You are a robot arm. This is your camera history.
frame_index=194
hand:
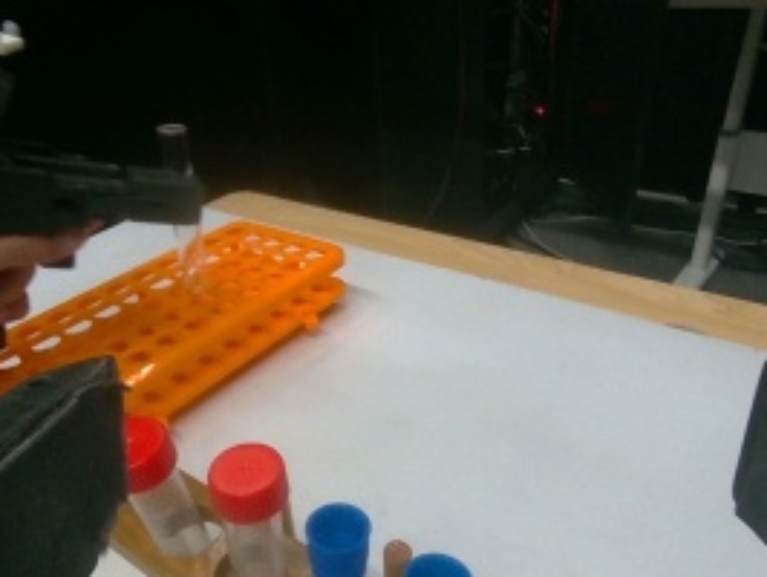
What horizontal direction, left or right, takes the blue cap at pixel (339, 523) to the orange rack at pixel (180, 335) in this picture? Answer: left
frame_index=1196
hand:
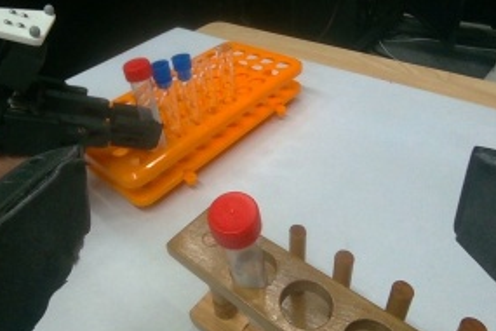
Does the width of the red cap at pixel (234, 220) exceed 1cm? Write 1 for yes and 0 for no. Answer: 1
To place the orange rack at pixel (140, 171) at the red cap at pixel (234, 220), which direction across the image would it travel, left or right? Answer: right
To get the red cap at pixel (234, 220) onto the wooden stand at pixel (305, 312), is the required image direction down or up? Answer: down
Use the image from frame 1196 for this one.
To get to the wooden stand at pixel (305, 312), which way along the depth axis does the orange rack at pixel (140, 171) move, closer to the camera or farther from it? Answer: closer
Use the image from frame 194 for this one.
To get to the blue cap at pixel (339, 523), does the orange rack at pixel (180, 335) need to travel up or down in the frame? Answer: down
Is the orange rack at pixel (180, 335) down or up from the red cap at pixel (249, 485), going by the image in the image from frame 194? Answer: up
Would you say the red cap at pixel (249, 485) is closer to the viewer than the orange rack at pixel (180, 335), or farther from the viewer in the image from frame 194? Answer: closer
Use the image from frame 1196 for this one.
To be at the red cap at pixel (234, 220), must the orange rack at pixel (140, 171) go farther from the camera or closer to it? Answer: closer
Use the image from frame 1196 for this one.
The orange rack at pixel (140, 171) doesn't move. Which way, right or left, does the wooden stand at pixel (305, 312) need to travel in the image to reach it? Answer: left
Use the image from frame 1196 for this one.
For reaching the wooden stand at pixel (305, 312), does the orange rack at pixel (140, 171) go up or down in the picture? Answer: down
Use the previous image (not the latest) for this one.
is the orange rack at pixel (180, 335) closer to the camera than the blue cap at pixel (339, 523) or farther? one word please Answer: farther
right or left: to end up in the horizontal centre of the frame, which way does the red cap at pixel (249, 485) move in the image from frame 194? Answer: right
